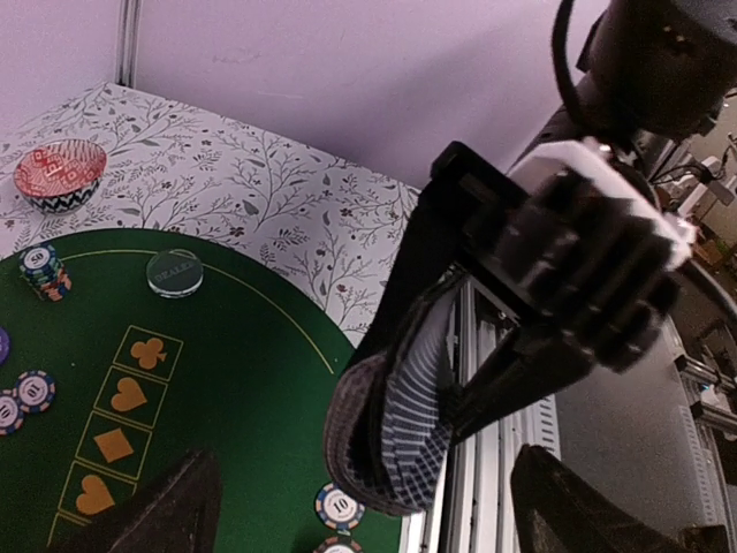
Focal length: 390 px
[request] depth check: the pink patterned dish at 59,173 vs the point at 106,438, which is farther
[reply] pink patterned dish at 59,173
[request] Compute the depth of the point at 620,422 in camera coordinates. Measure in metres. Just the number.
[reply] 0.440
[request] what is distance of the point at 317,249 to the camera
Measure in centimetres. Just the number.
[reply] 47.4
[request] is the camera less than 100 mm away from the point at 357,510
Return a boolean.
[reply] False
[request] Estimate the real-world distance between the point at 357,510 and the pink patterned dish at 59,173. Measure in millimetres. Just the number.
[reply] 503
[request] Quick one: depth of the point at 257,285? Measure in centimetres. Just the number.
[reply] 40.2
